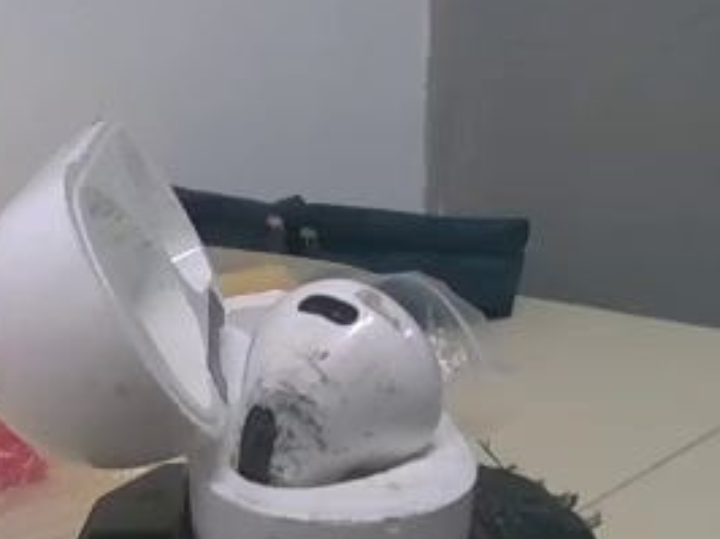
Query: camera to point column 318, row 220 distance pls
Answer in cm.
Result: 68.0
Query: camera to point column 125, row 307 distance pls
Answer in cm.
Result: 6.8
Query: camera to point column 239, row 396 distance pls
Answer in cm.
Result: 7.3
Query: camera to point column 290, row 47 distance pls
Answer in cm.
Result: 85.1
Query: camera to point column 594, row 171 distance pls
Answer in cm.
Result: 88.0
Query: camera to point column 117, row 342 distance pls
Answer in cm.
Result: 6.7
